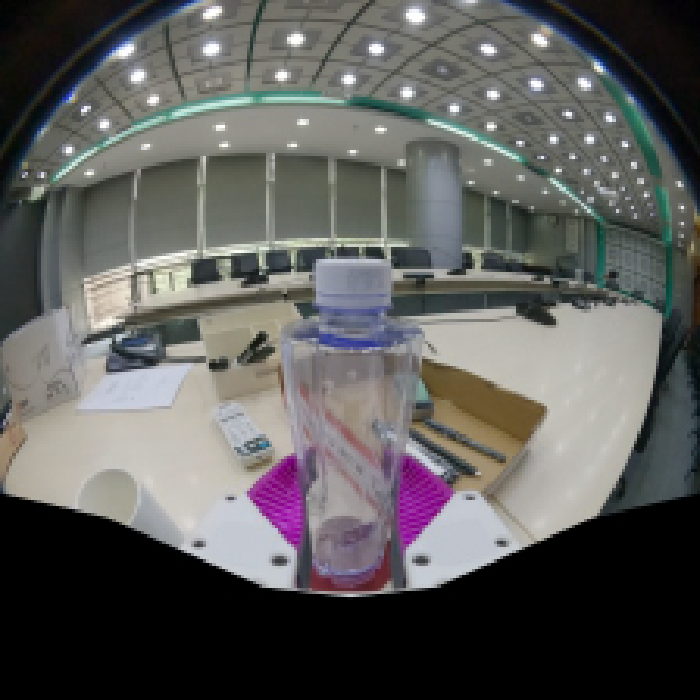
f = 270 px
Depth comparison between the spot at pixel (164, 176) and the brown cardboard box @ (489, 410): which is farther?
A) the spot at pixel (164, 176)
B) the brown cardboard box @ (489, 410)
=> A
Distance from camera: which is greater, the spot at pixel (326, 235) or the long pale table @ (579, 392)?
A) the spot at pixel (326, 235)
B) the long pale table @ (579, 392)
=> A
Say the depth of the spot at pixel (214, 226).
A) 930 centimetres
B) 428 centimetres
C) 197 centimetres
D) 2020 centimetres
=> B
